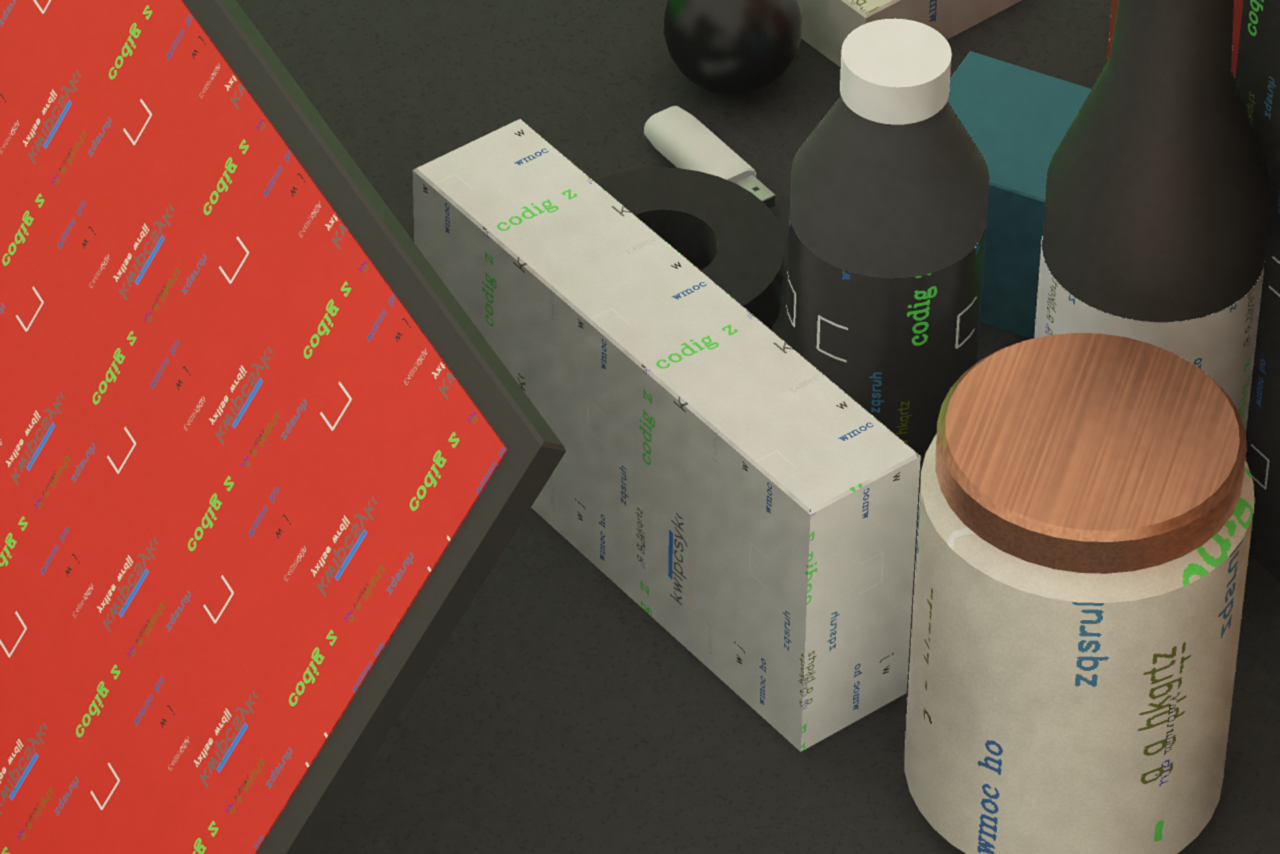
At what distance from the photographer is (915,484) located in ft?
4.929

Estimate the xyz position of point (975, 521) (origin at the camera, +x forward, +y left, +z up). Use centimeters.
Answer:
(143.3, -8.5, -2.4)

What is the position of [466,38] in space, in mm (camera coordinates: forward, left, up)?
(1770, 54, 122)

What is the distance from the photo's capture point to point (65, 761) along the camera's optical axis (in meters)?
1.465

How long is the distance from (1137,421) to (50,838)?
301mm

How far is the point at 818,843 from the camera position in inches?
59.64

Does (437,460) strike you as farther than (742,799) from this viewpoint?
No

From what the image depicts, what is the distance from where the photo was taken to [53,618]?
1.479 m

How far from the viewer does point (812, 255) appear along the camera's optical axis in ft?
5.135

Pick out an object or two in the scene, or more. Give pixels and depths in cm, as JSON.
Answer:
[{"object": "bottle", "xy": [889, 233], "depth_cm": 154.7}, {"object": "plug", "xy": [701, 150], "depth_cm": 171.5}]

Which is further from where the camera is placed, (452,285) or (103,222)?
(452,285)

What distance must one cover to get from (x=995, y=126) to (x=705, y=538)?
0.191 metres

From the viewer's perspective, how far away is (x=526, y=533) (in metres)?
1.603

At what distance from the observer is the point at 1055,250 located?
1.506 meters

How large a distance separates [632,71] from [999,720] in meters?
0.361

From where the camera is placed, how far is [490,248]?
1.564 m

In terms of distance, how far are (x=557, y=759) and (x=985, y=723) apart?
132 mm

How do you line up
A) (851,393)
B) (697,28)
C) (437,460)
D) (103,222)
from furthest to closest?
(697,28) → (851,393) → (103,222) → (437,460)
